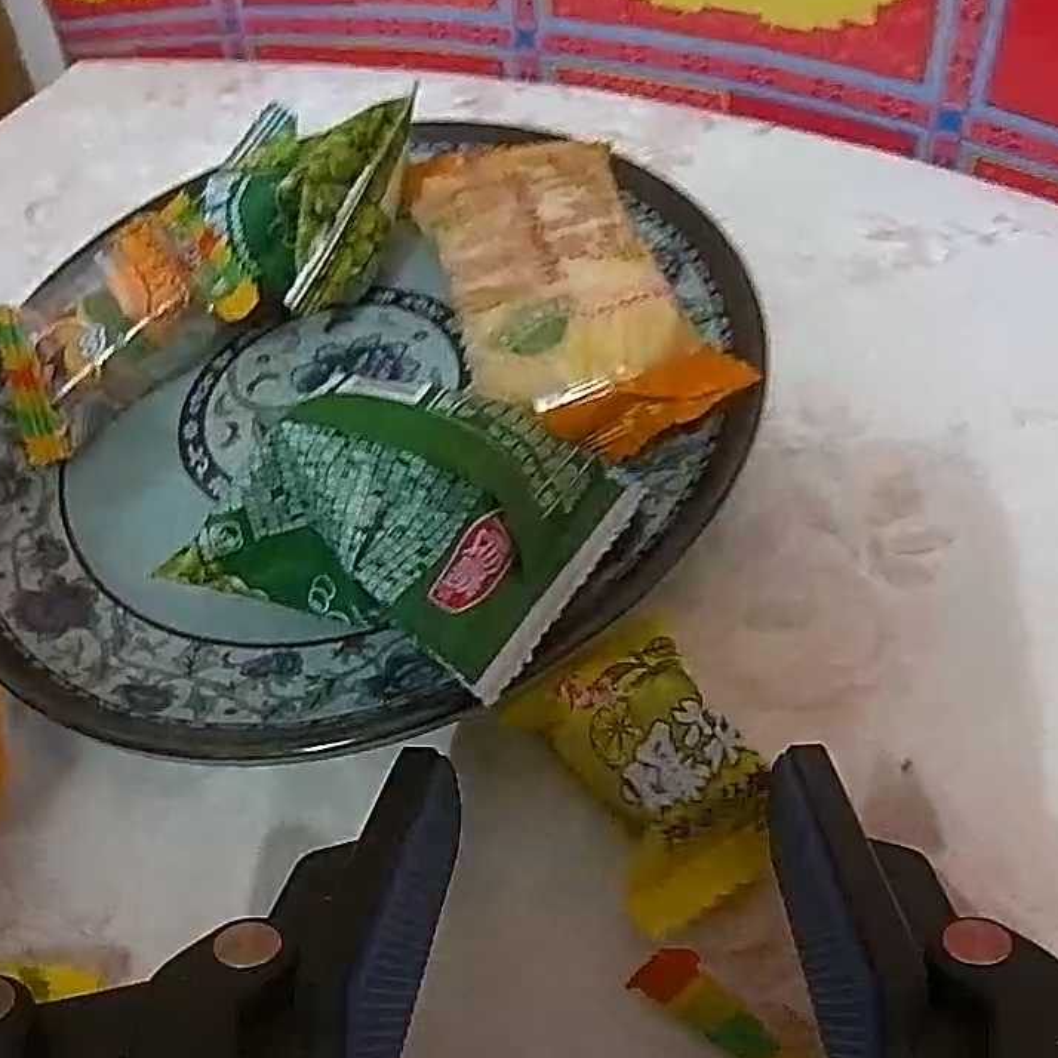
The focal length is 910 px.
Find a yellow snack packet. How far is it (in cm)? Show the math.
Pixel: (629, 720)
Endpoints: (579, 653), (731, 892)
Size in pixels = √((731 − 579)² + (892 − 653)²) = 283 px
Real size ≈ 4.0 cm
Distance = focal length × real size ÷ size in pixels = 910 × 4.0 ÷ 283 = 12.9 cm
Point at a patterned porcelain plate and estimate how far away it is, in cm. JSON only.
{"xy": [43, 560], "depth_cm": 15.3}
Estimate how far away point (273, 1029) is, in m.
0.070
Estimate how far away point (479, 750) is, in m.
0.140
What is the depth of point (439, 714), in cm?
12.3
